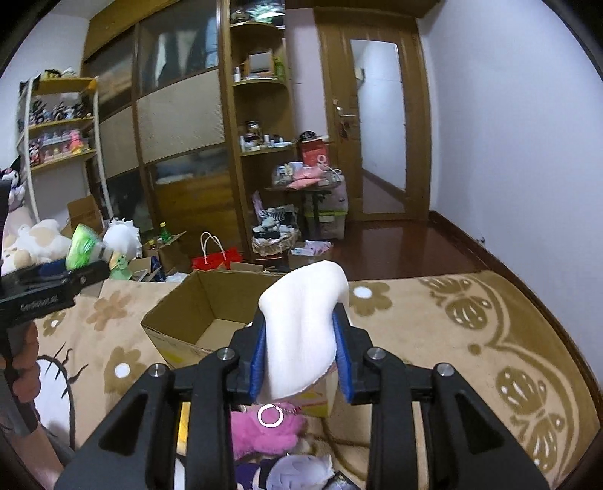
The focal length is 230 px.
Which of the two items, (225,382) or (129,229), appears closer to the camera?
(225,382)

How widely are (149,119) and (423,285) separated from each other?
1665 millimetres

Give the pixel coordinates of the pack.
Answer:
(80, 241)

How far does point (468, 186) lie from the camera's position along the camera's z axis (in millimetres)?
1295

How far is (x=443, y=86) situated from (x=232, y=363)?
2.141m

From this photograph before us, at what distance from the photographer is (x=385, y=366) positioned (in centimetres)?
6.6

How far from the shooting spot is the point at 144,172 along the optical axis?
1244 mm

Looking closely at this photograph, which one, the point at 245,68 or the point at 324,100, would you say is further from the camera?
the point at 324,100

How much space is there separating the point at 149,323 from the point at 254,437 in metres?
0.195

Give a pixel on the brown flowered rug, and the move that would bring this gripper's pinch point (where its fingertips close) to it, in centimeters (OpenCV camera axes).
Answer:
(433, 340), offset (20.0, 9.9, 16.2)

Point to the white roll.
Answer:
[301, 331]

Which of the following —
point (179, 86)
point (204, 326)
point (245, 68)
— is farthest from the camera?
point (245, 68)

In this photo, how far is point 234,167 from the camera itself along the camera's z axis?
123.5 cm

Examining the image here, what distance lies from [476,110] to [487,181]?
1.586ft

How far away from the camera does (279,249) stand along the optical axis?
1309 millimetres

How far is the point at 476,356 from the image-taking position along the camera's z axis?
23.7 cm

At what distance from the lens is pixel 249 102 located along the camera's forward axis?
127.3 cm

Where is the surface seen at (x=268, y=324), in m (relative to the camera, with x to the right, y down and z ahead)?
(-0.014, 0.033, 0.098)

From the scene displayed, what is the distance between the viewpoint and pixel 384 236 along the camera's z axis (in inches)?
68.46

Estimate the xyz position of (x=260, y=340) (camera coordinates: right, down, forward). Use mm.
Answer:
(-16, 36, 87)

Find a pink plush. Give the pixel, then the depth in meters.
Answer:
(271,430), 0.177 meters
